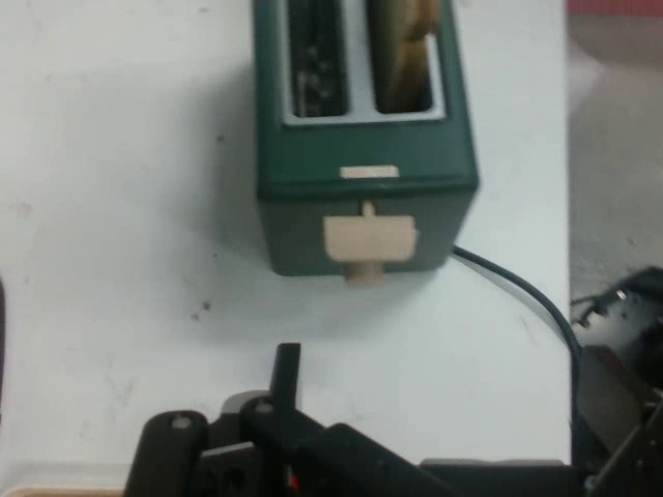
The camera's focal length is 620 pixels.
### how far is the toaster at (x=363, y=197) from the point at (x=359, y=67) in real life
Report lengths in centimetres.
8.0 cm

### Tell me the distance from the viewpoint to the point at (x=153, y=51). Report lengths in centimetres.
56.0 cm

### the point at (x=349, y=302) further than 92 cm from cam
no

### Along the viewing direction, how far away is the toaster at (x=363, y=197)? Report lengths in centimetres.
34.6 cm

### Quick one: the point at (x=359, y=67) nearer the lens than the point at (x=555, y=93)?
yes

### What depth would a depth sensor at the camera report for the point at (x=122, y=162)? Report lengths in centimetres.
52.3 cm

